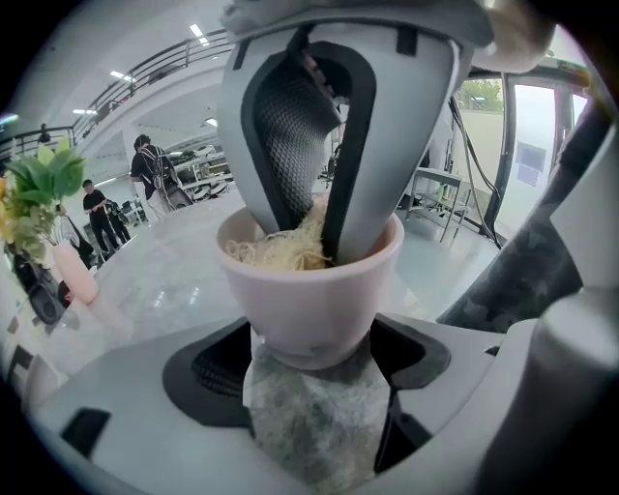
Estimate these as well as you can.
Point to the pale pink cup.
(310, 300)
